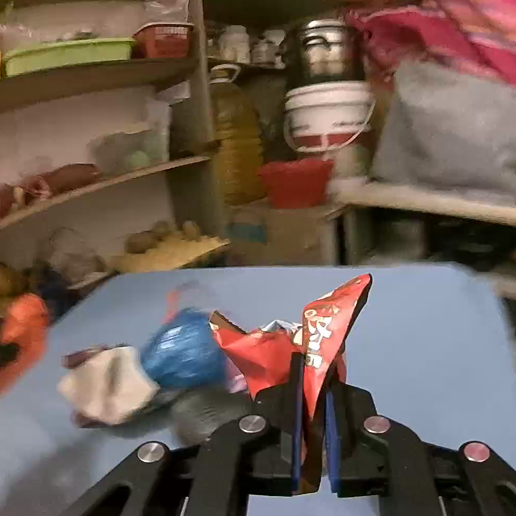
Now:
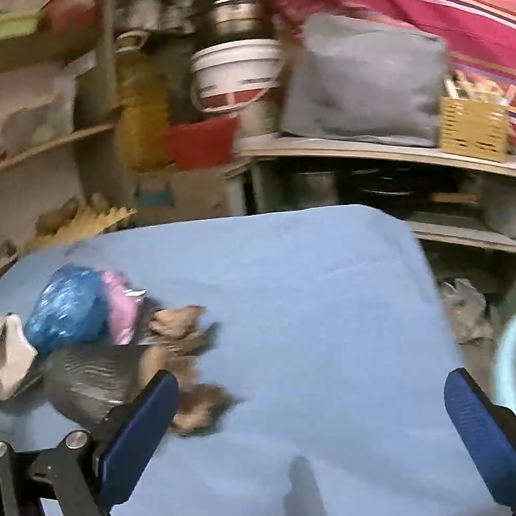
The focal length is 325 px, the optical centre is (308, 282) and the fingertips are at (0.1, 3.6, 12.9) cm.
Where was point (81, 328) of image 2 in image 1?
[203, 372]
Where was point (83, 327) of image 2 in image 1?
[204, 371]
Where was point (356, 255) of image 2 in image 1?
[448, 321]
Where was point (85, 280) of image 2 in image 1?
[208, 329]
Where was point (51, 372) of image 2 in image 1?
[183, 413]
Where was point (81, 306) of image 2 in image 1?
[204, 352]
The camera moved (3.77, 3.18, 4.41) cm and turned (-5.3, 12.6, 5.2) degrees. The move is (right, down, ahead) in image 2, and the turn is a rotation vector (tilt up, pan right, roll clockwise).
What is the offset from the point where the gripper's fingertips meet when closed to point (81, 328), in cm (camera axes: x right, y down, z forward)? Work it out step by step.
Same point in image 1: (203, 372)
Lens distortion: too large to triangulate
Estimated depth ≈ 22.7 cm
Right of the camera ≈ -19.5 cm
Down from the camera ≈ 3.9 cm
From the fingertips = (right, down, depth) − fingertips = (-19.5, 3.9, 22.7) − (0.1, 3.6, 12.9) = (-19.6, 0.3, 9.8) cm
Between the fingers? no
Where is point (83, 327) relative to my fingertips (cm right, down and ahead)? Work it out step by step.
Same point in image 1: (204, 371)
Lens distortion: too large to triangulate
Estimated depth ≈ 22.8 cm
Right of the camera ≈ -19.3 cm
Down from the camera ≈ 3.8 cm
From the fingertips = (right, down, depth) − fingertips = (-19.3, 3.8, 22.8) − (0.1, 3.6, 12.9) = (-19.4, 0.2, 9.9) cm
Between the fingers? no
